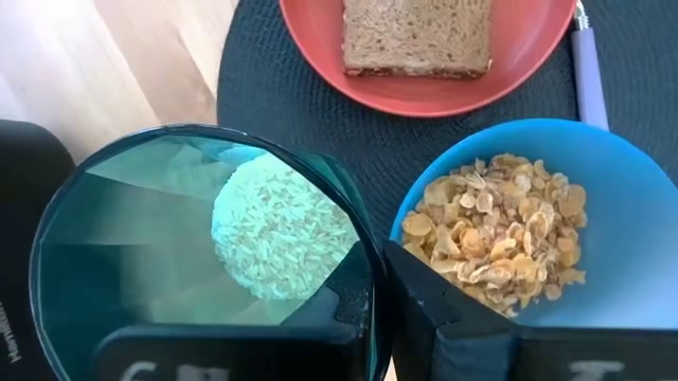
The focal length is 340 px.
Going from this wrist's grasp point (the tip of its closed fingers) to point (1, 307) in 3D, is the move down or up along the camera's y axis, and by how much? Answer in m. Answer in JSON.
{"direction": "down", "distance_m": 0.042}

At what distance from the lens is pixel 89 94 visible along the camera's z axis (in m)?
0.270

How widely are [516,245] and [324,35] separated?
190 mm

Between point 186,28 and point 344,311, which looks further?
point 186,28

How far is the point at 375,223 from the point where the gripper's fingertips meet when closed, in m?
0.153

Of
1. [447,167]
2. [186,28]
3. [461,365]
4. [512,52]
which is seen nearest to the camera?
[461,365]

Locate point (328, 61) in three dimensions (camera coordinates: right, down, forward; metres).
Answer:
(-0.009, -0.091, 0.236)

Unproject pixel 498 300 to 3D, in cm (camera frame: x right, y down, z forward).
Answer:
(11.0, 7.5, 23.9)

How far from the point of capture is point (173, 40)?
263 millimetres

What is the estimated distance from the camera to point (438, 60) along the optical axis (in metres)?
0.233

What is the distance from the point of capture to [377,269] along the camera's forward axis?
0.090m

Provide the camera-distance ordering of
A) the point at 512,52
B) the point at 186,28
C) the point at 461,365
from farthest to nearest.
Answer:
the point at 186,28
the point at 512,52
the point at 461,365

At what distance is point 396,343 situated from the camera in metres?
0.084

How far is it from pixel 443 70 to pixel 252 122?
14.3 cm

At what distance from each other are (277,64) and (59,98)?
179mm

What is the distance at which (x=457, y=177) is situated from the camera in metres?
0.227

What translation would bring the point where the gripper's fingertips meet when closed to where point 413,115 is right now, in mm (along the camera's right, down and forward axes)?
(37, -70, 115)

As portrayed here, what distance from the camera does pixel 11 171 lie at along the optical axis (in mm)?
210

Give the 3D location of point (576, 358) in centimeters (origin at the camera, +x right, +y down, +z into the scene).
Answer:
(2.5, 1.7, 3.5)

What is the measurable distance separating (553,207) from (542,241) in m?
0.025

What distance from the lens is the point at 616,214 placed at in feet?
0.710

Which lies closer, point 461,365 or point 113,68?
point 461,365

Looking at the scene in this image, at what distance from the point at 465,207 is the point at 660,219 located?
0.107 m

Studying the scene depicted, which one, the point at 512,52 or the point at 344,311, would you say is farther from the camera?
the point at 512,52

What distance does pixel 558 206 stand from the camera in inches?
9.14

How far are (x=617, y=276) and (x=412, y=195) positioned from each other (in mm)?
149

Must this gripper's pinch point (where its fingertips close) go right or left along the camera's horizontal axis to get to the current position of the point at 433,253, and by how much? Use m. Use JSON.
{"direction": "right", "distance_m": 0.049}
